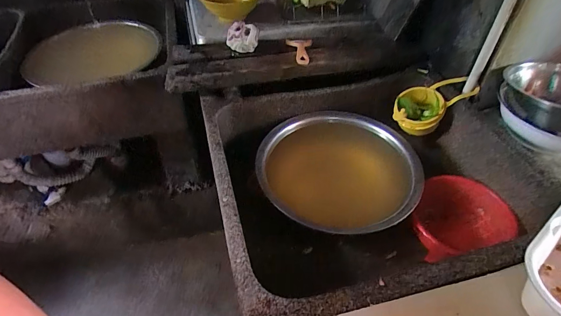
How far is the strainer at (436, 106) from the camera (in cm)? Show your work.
Endpoints: (403, 130), (466, 76)
True span ≈ 19.4 cm
Span in the image = sqrt((466 - 403)^2 + (130 - 76)^2) = 83 px
Focal length ≈ 340 px
Distance from the camera = focal length * true span / span in the image = 340 * 19.4 / 83 = 79.5 cm
